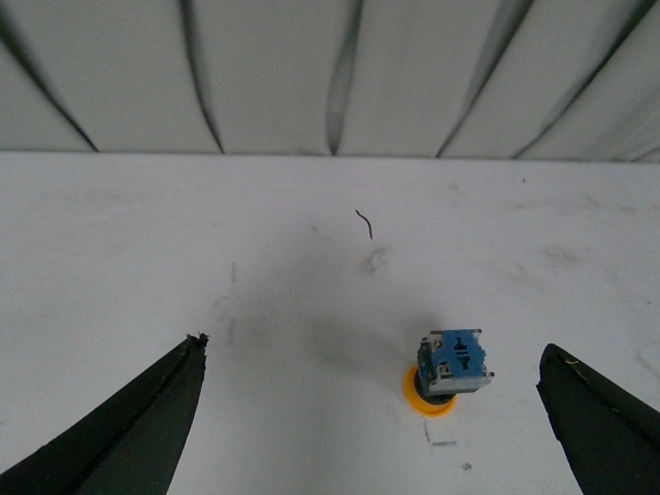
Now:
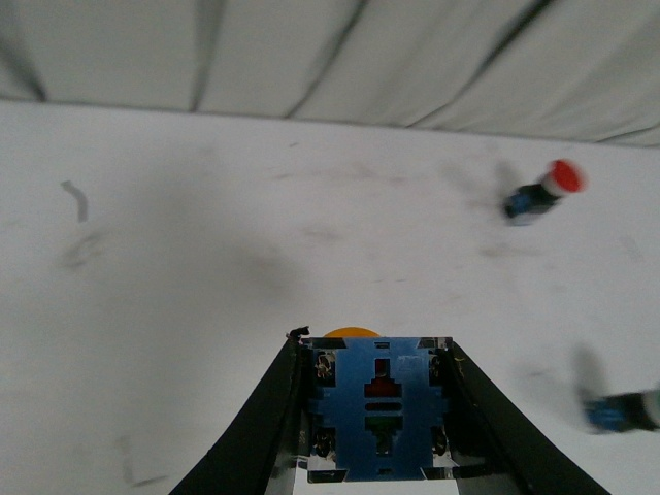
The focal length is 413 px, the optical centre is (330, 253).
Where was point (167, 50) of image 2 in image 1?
[440, 107]
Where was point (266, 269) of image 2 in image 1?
[517, 283]
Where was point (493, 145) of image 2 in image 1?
out of view
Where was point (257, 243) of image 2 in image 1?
[505, 261]
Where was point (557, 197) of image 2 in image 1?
out of view
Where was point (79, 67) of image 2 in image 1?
[371, 126]
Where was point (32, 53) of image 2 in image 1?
[345, 119]
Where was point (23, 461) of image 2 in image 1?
[354, 409]
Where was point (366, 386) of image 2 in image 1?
moved
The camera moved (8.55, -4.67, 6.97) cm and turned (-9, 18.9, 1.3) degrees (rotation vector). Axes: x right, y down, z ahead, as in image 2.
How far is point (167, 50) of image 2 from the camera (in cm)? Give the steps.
In image 1: (440, 107)
Lens distortion: small
Corrected for the turn = (440, 107) rotated by (9, -18.9, -1.3) degrees = (300, 34)
Shift in x = 300 - 167 = 133 px
Pixels from centre = 300 - 330 = -30 px
Depth = (focal length × move right - pixels from centre × move ahead) / shift = (413 × 8.55 - (-30) × 6.97) / 133 = (3531.15 - (-209.1)) / 133 = 3740.25 / 133 = 28.1 cm
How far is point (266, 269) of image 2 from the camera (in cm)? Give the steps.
In image 1: (517, 283)
Lens distortion: small
Corrected for the turn = (517, 283) rotated by (9, -18.9, -1.3) degrees = (369, 215)
Shift in x = 369 - 266 = 103 px
Pixels from centre = 369 - 330 = 39 px
Depth = (focal length × move right - pixels from centre × move ahead) / shift = (413 × 8.55 - 39 × 6.97) / 103 = (3531.15 - 271.83) / 103 = 3259.32 / 103 = 31.6 cm
